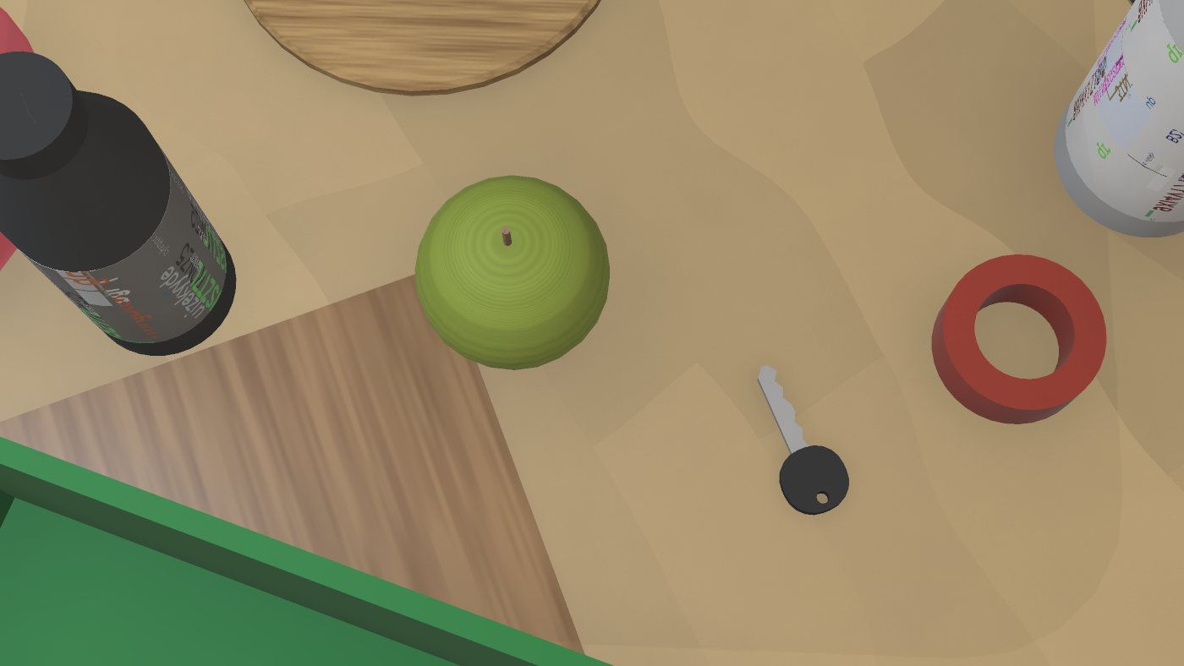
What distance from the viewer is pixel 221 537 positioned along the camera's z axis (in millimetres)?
394

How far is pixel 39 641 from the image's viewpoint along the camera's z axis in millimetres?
503

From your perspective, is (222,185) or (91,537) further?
(222,185)

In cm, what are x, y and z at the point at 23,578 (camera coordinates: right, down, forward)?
(-18.1, 7.8, 50.8)

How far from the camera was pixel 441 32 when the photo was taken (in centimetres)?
55.9

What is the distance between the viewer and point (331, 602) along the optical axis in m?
0.439

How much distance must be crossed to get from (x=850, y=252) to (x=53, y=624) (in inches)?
11.25

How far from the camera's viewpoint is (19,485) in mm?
451

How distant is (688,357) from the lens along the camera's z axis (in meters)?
0.532

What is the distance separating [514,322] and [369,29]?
0.456 ft

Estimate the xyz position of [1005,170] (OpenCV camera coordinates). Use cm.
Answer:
(14.2, -5.6, 55.0)

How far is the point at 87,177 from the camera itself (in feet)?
1.389

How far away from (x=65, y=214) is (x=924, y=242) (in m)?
0.279

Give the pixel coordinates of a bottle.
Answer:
(106,213)

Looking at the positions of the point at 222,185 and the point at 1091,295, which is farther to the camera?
the point at 222,185

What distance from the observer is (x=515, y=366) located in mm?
501

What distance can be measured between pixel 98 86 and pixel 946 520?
32.7 cm
